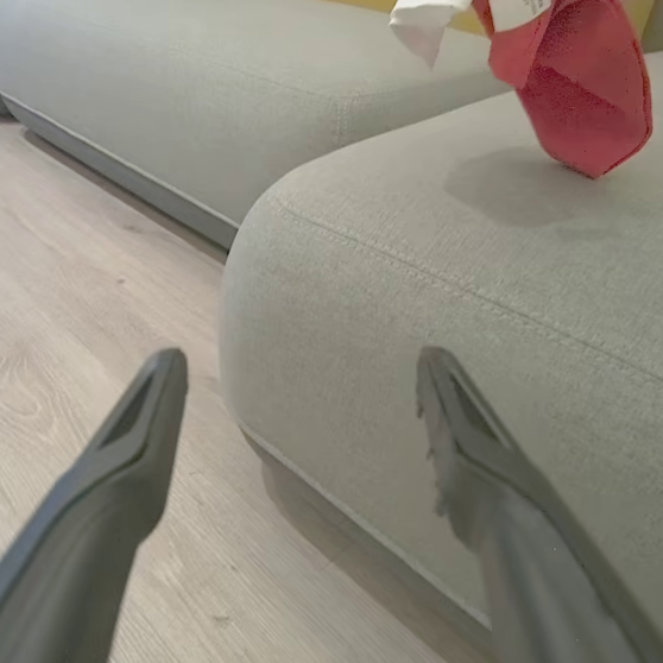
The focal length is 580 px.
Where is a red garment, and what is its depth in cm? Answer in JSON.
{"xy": [566, 56], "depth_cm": 34.5}
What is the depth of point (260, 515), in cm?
60.0
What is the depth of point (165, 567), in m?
0.546
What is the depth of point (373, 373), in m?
0.400
